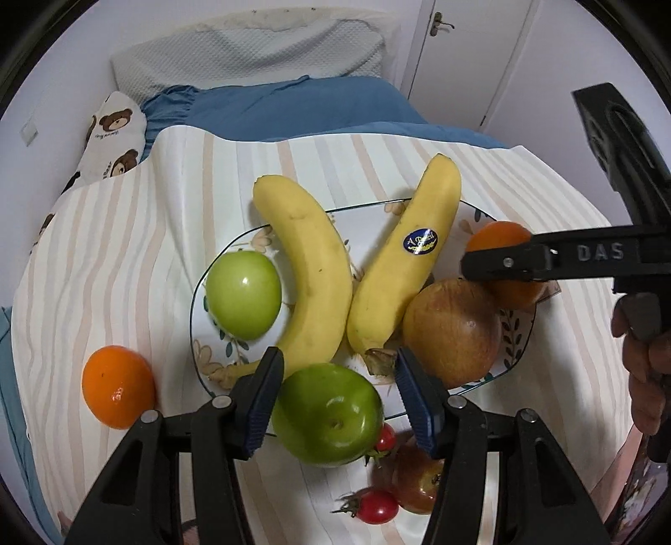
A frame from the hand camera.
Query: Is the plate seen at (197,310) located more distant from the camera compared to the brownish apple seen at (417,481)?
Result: Yes.
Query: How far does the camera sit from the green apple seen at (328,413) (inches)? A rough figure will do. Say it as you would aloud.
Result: Four inches.
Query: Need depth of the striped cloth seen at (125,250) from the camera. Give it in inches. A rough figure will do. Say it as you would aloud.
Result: Seven inches.
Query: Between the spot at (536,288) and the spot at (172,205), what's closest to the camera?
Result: The spot at (536,288).
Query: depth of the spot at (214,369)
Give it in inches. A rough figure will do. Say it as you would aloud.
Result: Six inches.
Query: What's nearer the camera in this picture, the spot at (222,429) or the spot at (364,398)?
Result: The spot at (222,429).
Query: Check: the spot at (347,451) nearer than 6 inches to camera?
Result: Yes.
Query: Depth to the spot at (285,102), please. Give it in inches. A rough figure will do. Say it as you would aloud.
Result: Thirty-four inches.
